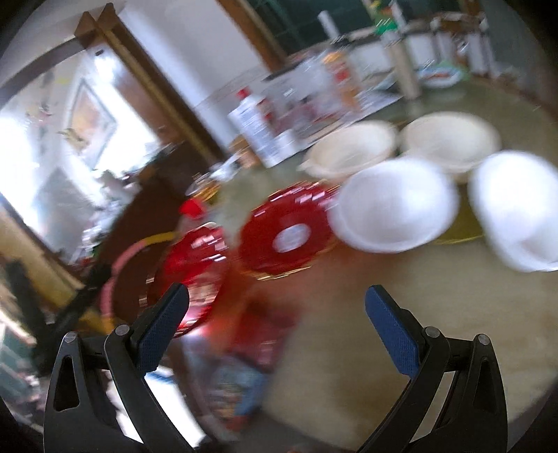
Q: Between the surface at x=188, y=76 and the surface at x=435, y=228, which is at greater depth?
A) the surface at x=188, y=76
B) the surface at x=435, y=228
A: A)
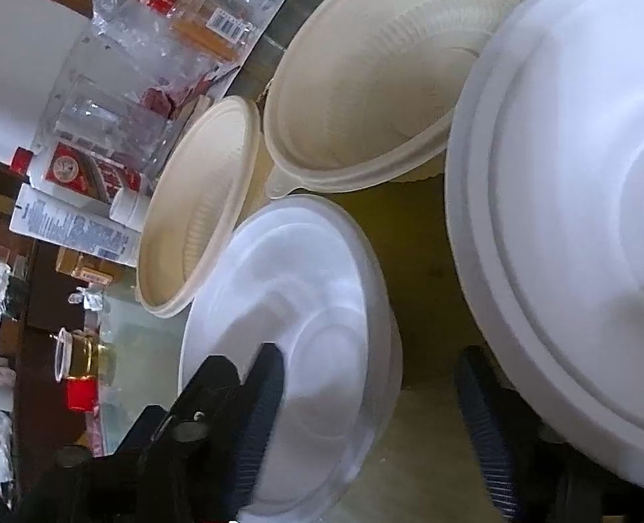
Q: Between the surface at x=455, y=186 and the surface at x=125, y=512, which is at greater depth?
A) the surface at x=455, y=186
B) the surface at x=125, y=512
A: A)
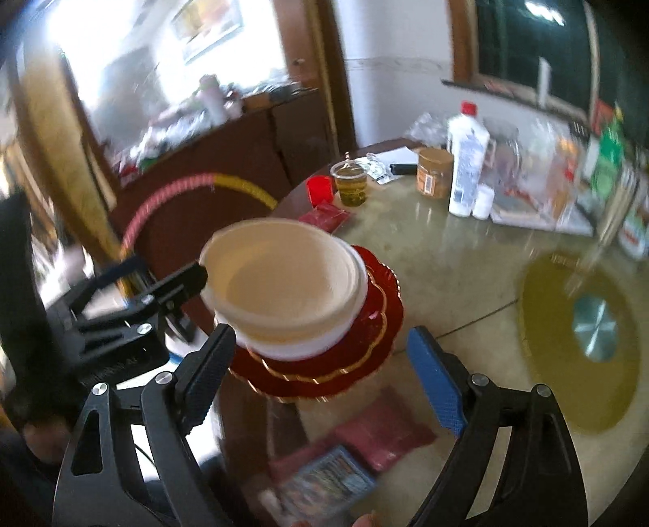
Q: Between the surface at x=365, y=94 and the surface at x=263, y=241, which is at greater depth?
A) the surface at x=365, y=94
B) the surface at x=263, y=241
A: A)
